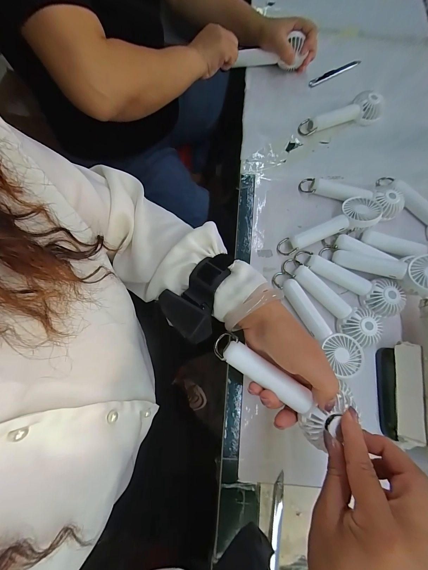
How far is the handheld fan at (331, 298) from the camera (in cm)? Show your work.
Edges: (296, 267), (378, 342)
Actual size parallel to the image plane ≈ 16.1 cm
Size in pixels = √((378 - 296)² + (342 - 267)²) = 111 px
Focal length ≈ 250 px
Depth = focal length · actual size / size in pixels = 250 · 16.1 / 111 = 36.3 cm
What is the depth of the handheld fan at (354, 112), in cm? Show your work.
Edges: (301, 135), (382, 96)
Actual size parallel to the image plane ≈ 16.4 cm
Size in pixels = √((382 - 301)² + (135 - 96)²) = 90 px
Depth = focal length · actual size / size in pixels = 250 · 16.4 / 90 = 45.6 cm
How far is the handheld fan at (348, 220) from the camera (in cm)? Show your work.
Edges: (278, 245), (382, 208)
Actual size parallel to the image plane ≈ 17.1 cm
Size in pixels = √((382 - 278)² + (245 - 208)²) = 110 px
Depth = focal length · actual size / size in pixels = 250 · 17.1 / 110 = 38.9 cm
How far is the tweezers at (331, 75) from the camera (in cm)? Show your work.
Edges: (308, 85), (360, 60)
Actual size parallel to the image plane ≈ 11.7 cm
Size in pixels = √((360 - 308)² + (85 - 60)²) = 58 px
Depth = focal length · actual size / size in pixels = 250 · 11.7 / 58 = 50.4 cm
